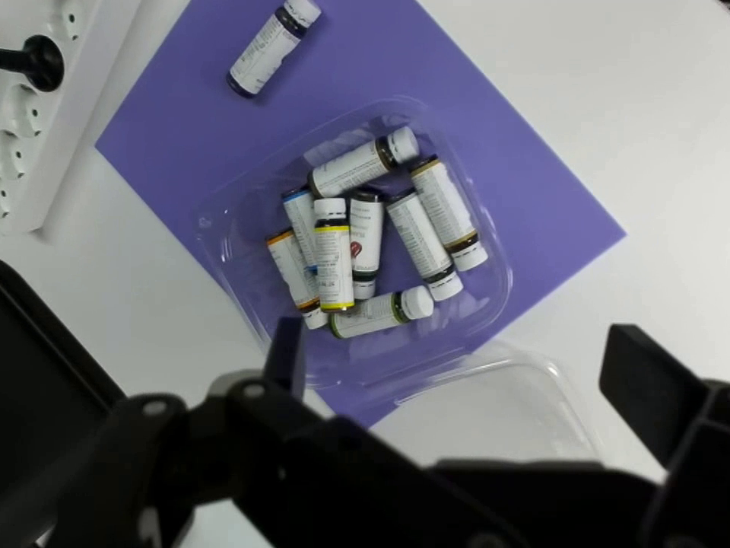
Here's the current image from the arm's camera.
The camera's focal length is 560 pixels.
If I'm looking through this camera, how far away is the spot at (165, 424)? 10.2 cm
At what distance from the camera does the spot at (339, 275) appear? 38.3 cm
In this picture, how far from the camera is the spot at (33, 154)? 44.3 cm
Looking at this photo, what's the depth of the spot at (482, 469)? 9.6 cm
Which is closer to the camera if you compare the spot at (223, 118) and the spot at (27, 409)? The spot at (223, 118)
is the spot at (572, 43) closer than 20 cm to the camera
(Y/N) N
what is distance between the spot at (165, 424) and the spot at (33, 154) 43.0 cm
